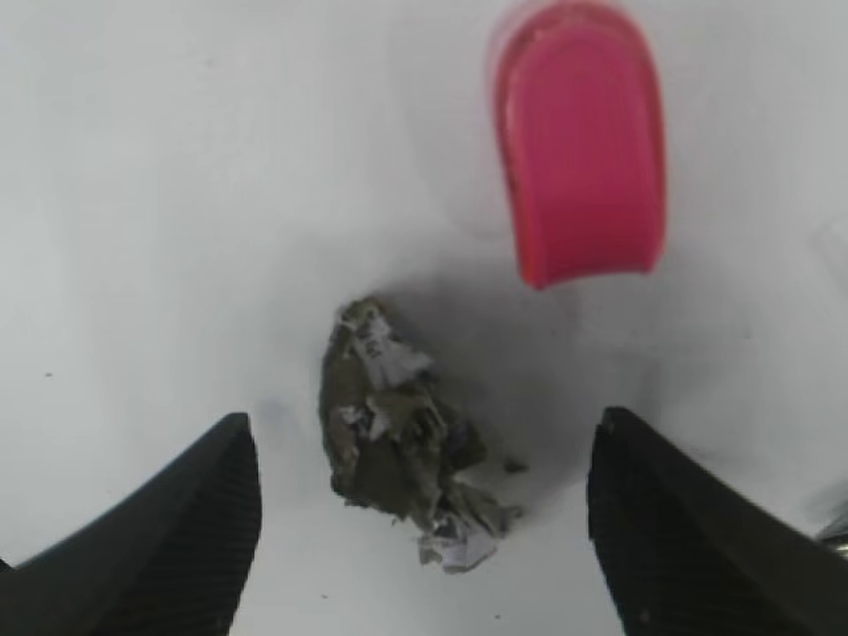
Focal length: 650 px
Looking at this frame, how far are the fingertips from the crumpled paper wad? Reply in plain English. I'd put it at 1.3 centimetres.
